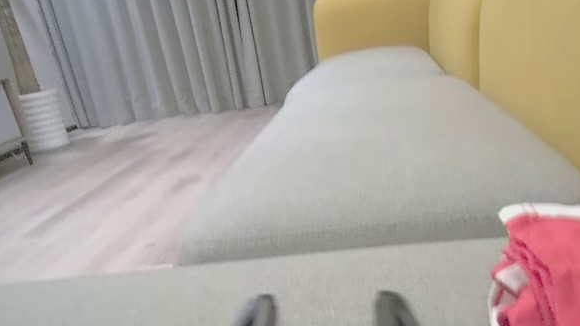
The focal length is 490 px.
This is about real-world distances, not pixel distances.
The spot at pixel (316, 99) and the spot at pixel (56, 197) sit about five feet from each other.
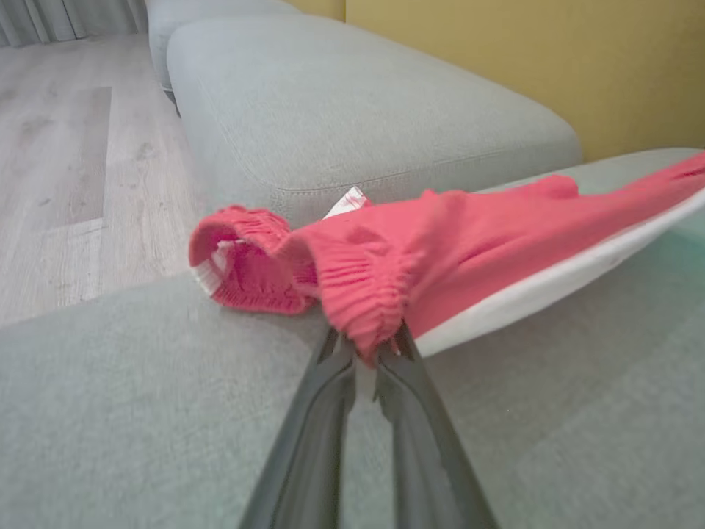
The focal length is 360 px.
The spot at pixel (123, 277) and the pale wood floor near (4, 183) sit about two feet from each other.
